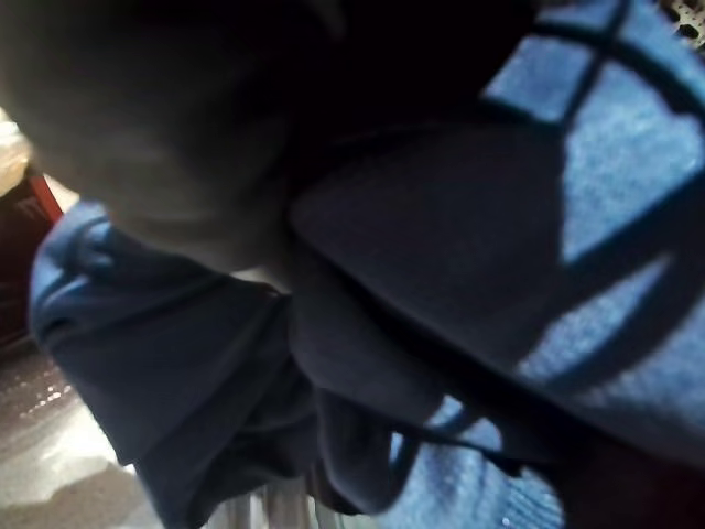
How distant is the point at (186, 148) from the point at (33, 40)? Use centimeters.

2.4

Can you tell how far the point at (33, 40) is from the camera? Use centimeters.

4.8

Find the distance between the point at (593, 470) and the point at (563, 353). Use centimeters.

3.5

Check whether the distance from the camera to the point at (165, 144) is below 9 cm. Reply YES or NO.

YES

